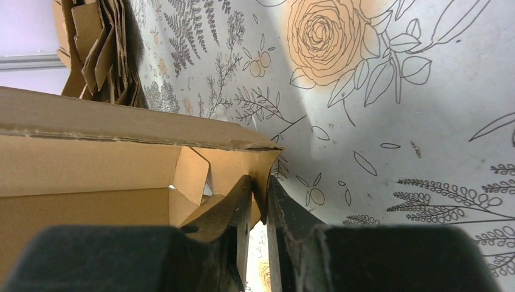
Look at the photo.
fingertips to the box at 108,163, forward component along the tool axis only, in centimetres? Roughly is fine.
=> 3
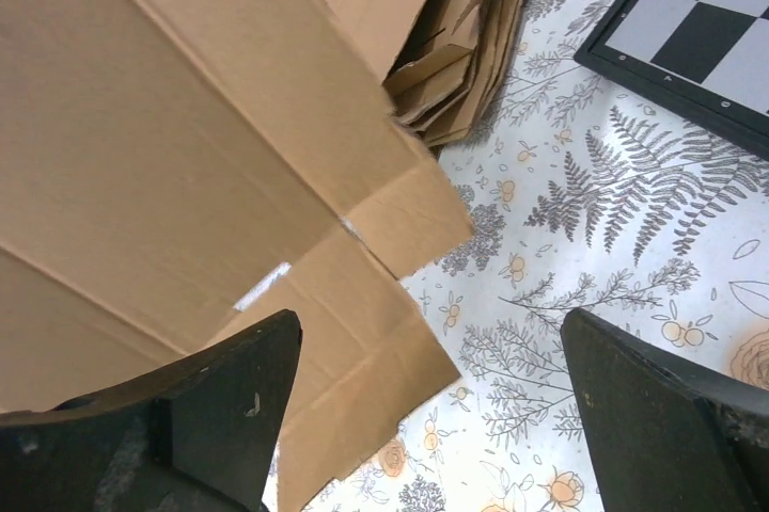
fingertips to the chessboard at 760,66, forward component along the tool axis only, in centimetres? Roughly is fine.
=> 12
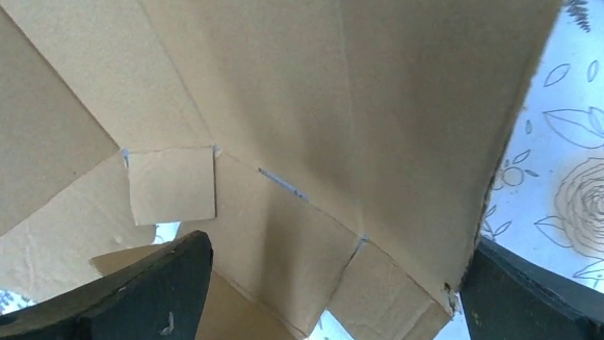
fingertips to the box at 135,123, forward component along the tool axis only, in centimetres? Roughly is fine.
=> 7
